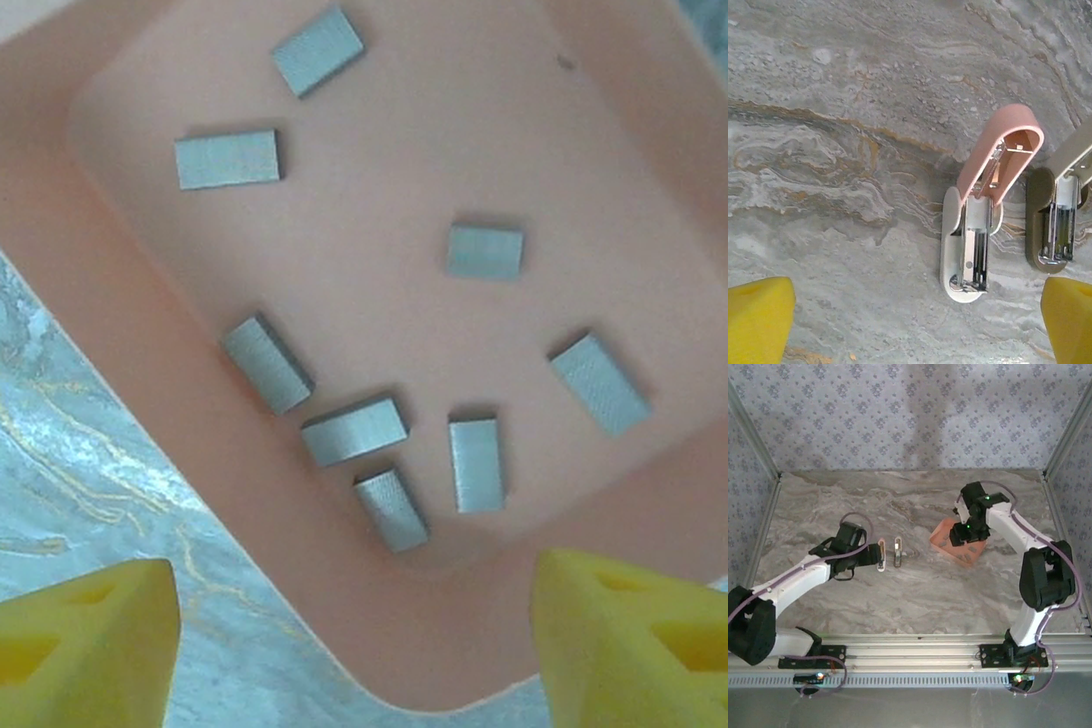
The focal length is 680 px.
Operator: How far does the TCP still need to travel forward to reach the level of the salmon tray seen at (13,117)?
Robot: 93 mm
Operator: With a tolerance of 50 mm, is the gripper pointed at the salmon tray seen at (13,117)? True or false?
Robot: False
